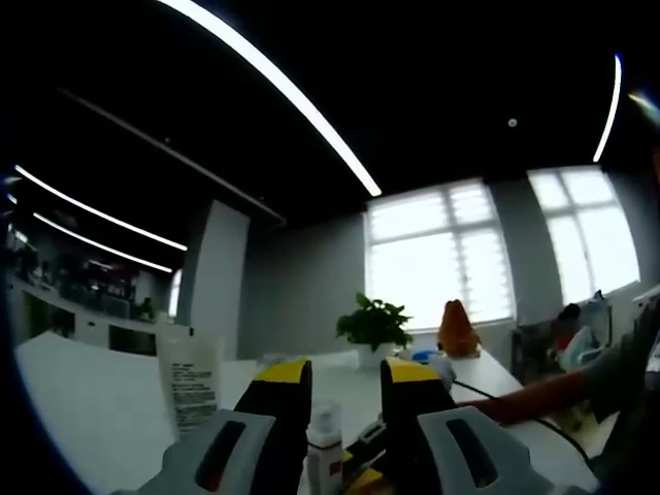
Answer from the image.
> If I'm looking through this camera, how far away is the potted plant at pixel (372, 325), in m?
0.950 m
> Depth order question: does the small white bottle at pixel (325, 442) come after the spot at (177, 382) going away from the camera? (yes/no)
Yes
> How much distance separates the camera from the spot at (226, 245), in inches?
108.0 in
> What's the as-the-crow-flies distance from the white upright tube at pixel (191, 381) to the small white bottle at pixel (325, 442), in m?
0.124 m
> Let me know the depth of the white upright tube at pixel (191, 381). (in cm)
11.3 cm
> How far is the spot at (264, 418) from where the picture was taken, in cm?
5.6 cm
